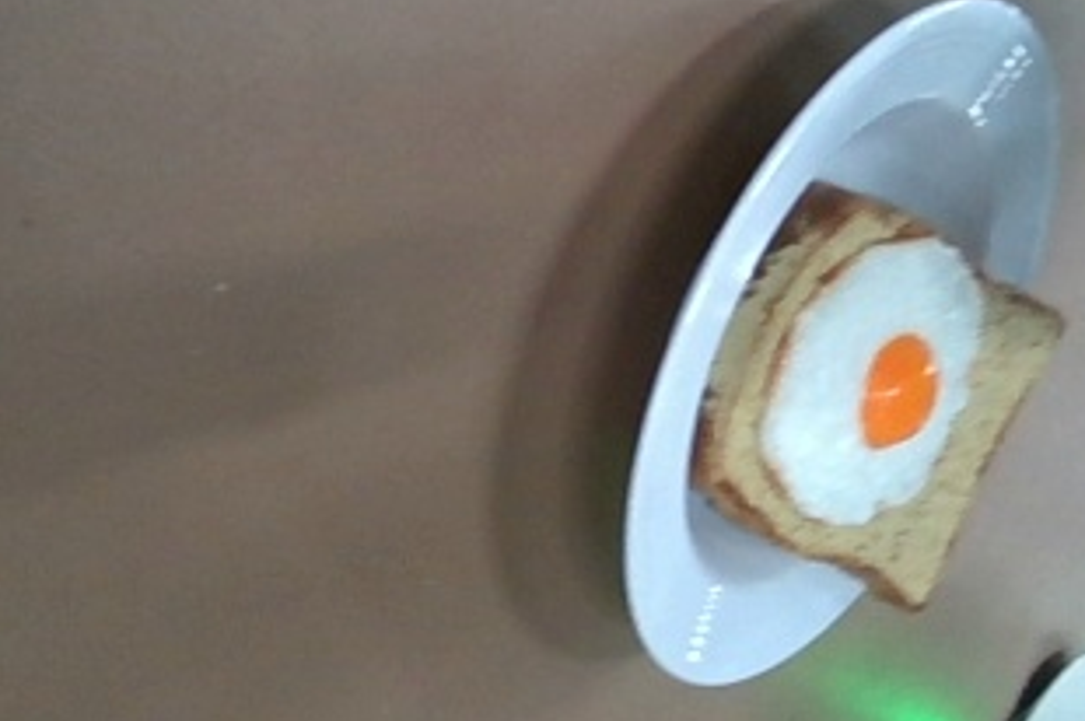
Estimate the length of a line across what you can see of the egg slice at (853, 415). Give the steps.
Actual size ≈ 9.0 cm
Opposite edges: (806, 512), (940, 243)
Size in pixels = sqrt((940 - 806)^2 + (512 - 243)^2) = 301 px
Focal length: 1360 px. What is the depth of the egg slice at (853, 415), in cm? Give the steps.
Distance = focal length * actual size / size in pixels = 1360 * 9.0 / 301 = 40.7 cm
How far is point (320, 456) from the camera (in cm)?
30.1
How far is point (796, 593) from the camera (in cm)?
44.5
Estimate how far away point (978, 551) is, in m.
0.664
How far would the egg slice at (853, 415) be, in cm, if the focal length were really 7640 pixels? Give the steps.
Distance = focal length * actual size / size in pixels = 7640 * 9.0 / 301 = 228.4 cm
